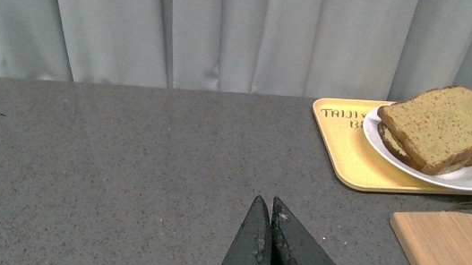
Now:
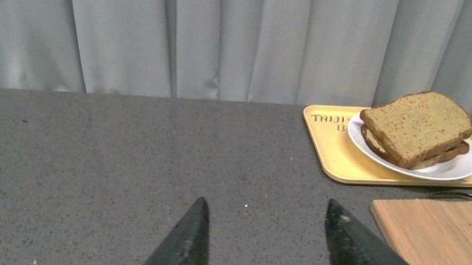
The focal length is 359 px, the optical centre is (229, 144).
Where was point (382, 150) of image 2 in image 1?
[403, 153]
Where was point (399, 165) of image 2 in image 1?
[422, 171]
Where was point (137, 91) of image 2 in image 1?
[130, 81]
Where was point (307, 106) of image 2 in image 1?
[317, 100]
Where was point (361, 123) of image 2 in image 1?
[378, 120]
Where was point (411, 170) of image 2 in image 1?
[435, 177]
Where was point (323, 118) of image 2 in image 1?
[335, 113]
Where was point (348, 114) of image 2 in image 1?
[363, 108]
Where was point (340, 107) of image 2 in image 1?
[354, 101]
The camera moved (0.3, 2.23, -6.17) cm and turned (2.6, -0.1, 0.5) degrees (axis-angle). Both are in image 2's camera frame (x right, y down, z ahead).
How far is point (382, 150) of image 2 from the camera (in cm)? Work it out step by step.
In image 1: (403, 153)
Lens distortion: small
With the camera's turn undone = (403, 153) rotated by (-2.6, 0.1, -0.5) degrees = (404, 168)
Disparity in x = 404 − 382 = 22 px
Pixels from centre = 404 − 229 = 175 px
Depth = (focal length × move right − pixels from centre × move ahead) / disparity = (359 × 0.3 − 175 × (-6.17)) / 22 = (107.7 − (-1079.75)) / 22 = 1187.45 / 22 = 54.0 cm
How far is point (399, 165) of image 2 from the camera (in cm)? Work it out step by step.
In image 1: (422, 171)
Lens distortion: small
With the camera's turn undone = (422, 171) rotated by (-2.6, 0.1, -0.5) degrees = (424, 186)
Disparity in x = 424 − 399 = 25 px
Pixels from centre = 424 − 229 = 195 px
Depth = (focal length × move right − pixels from centre × move ahead) / disparity = (359 × 0.3 − 195 × (-6.17)) / 25 = (107.7 − (-1203.15)) / 25 = 1310.85 / 25 = 52.4 cm
